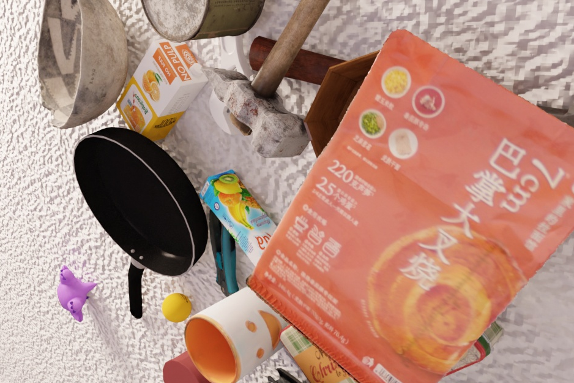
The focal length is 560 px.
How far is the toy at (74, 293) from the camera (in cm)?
95.9
